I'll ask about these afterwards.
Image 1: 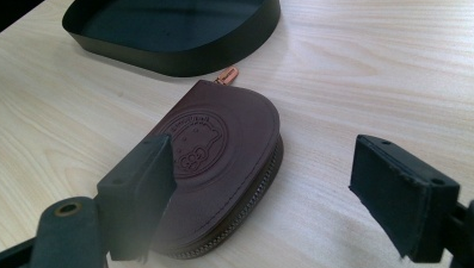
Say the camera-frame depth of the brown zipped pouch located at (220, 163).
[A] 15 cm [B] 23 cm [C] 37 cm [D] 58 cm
[A] 15 cm
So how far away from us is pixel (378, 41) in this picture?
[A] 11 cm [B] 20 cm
[B] 20 cm
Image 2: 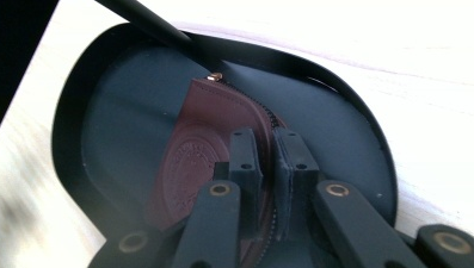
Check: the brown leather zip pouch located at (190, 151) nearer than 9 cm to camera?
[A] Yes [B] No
[B] No
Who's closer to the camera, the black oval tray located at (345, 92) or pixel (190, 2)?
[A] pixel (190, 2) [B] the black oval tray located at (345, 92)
[B] the black oval tray located at (345, 92)
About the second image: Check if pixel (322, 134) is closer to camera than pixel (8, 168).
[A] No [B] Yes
[B] Yes
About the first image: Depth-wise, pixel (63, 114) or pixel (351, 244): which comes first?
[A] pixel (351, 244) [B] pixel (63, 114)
[A] pixel (351, 244)
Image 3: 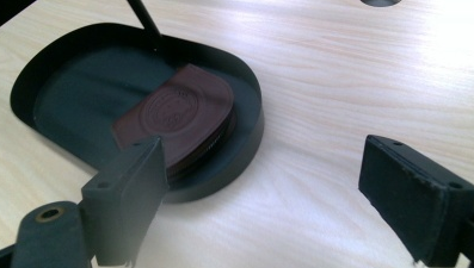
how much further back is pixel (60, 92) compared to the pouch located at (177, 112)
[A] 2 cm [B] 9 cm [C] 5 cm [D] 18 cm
[B] 9 cm
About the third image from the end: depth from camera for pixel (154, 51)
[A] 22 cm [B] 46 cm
[A] 22 cm
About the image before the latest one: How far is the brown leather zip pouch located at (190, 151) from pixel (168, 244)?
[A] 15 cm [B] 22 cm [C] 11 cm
[C] 11 cm
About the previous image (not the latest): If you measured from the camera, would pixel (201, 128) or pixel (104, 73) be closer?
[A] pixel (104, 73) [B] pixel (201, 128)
[B] pixel (201, 128)
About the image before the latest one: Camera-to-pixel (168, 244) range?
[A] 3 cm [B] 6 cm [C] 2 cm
[B] 6 cm
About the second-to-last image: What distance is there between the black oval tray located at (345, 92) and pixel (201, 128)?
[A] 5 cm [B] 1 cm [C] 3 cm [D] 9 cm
[D] 9 cm
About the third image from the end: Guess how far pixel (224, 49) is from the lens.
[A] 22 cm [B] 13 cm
[A] 22 cm
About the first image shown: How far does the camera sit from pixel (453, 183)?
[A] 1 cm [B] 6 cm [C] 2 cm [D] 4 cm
[B] 6 cm
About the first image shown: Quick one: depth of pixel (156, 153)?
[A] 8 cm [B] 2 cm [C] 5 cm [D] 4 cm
[A] 8 cm
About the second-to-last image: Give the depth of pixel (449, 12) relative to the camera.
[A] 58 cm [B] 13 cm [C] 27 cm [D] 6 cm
[B] 13 cm
